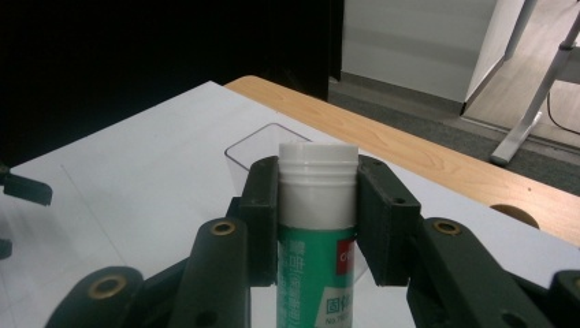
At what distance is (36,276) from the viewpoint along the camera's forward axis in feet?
0.957

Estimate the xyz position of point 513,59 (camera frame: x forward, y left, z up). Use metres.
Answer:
(2.026, -1.548, 0.726)

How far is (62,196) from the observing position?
0.379 m

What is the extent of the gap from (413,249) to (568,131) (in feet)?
6.071

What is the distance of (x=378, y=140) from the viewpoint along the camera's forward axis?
44.9cm

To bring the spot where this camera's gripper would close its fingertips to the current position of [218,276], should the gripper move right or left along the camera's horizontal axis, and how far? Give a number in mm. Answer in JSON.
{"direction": "left", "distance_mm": 22}

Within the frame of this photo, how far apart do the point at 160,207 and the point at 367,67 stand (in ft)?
5.549

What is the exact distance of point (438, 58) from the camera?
1.492 metres

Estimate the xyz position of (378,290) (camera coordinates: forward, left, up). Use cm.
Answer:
(25.3, -7.6, -10.8)

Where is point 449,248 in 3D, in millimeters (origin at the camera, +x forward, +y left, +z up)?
(64, -35, -18)

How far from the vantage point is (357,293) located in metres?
0.253

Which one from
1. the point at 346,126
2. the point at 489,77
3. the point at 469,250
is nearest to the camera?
the point at 469,250

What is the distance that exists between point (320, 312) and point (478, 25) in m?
1.627

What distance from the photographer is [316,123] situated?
1.620ft

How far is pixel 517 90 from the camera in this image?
1713 millimetres

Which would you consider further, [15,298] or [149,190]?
[149,190]

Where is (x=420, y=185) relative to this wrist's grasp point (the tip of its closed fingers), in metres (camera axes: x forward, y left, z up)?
(0.231, -0.144, -0.015)

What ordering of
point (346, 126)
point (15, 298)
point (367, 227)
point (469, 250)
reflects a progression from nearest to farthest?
point (469, 250) → point (367, 227) → point (15, 298) → point (346, 126)

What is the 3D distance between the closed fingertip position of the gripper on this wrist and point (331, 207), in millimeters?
24

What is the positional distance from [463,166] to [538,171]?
3.829 ft

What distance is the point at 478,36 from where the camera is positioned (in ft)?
4.387

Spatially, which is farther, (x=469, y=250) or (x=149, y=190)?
(x=149, y=190)

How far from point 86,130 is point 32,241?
677 mm

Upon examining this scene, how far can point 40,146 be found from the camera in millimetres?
811

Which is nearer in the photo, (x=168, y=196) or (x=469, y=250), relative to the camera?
(x=469, y=250)

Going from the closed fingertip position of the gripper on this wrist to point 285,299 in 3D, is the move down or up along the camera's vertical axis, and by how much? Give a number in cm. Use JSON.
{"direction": "down", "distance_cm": 3.4}

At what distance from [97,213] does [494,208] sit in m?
0.466
